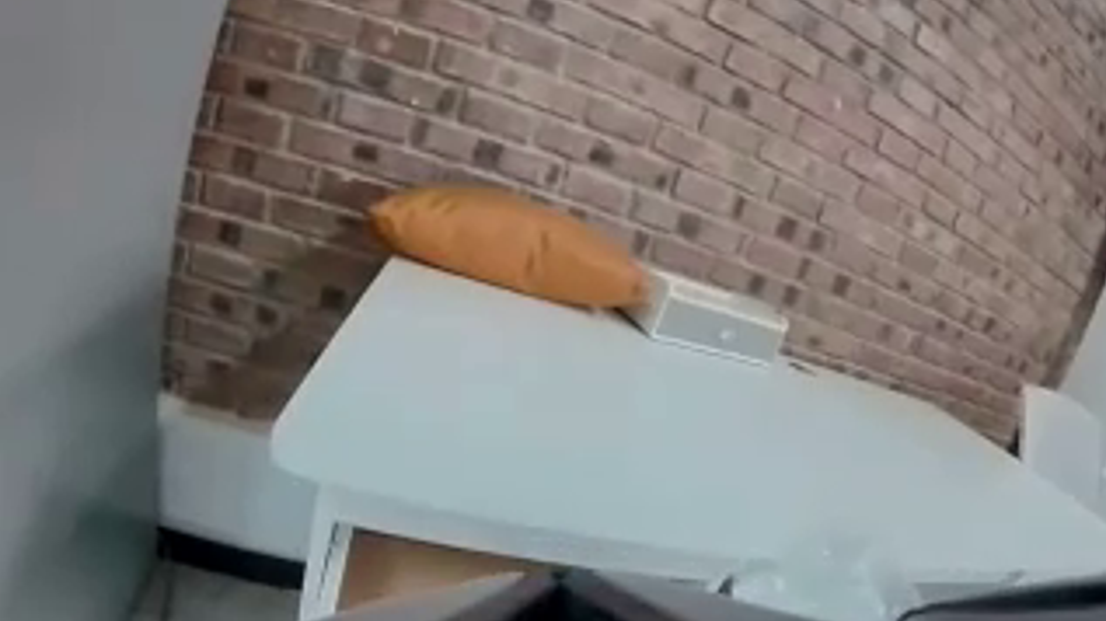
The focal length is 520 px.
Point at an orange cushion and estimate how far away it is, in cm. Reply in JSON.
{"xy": [497, 238], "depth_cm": 67.1}
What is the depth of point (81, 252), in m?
0.445
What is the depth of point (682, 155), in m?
0.858
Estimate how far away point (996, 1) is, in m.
0.880
